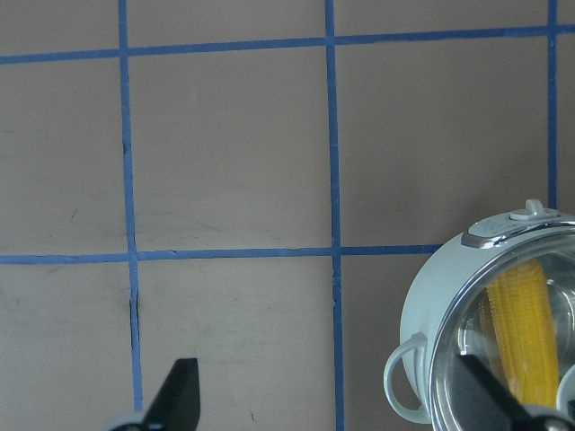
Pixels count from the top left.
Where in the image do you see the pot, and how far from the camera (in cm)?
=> (422, 305), 38 cm
